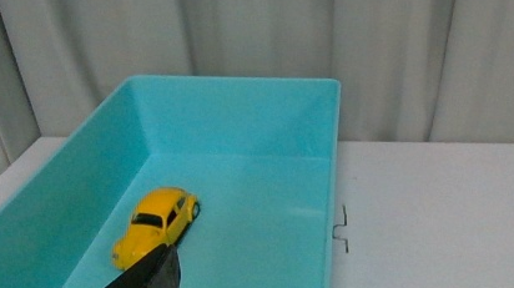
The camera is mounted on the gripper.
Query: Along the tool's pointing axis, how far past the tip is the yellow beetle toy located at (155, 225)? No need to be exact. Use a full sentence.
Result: Counting only the direction the gripper points, the yellow beetle toy located at (155, 225) is ahead of the jaw tips by 0.25 metres.
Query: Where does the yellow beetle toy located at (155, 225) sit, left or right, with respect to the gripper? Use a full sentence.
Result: With respect to the fingers, the yellow beetle toy located at (155, 225) is located on the left.
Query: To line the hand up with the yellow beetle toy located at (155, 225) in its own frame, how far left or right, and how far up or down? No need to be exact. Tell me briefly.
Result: It's 0.15 metres to the left and 0.20 metres down.
